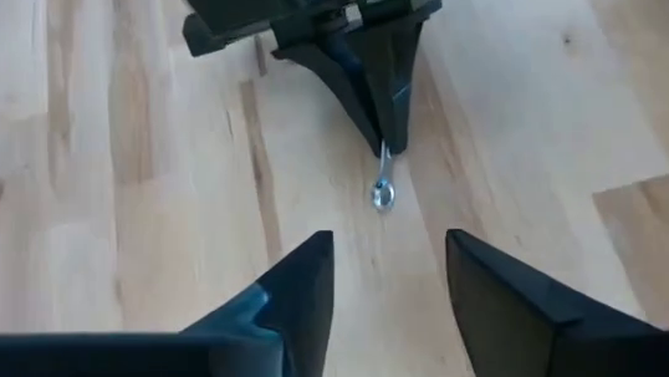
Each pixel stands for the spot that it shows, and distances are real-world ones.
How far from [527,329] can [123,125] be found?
270mm

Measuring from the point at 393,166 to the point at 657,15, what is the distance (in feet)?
0.57

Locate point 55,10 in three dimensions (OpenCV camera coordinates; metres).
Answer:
(-0.206, -0.131, 0.303)

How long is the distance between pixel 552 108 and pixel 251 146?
0.17m

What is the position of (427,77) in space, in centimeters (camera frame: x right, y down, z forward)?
(5.5, -6.6, 23.5)

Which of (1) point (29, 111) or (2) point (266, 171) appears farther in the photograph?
(1) point (29, 111)

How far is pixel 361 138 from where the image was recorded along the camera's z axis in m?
0.23

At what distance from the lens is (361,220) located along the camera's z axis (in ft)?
0.72

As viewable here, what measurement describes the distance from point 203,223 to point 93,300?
76 mm

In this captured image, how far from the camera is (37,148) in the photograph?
273mm

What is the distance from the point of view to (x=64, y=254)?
250 mm

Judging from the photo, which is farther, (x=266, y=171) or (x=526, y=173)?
(x=266, y=171)

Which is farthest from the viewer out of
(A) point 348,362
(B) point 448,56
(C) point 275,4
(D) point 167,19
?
(D) point 167,19

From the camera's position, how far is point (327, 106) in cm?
24.2

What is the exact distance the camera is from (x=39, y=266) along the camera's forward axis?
9.86 inches

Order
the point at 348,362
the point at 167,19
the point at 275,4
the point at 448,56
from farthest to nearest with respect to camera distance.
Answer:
the point at 167,19 > the point at 448,56 > the point at 348,362 > the point at 275,4

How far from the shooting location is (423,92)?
0.764ft

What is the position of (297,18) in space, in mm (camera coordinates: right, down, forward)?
(-17, -81, 191)

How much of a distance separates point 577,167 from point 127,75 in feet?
0.93

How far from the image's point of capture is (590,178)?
0.20 m

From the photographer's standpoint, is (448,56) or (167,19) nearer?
(448,56)

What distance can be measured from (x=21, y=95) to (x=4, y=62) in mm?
35

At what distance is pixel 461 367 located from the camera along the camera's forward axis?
19.4 cm
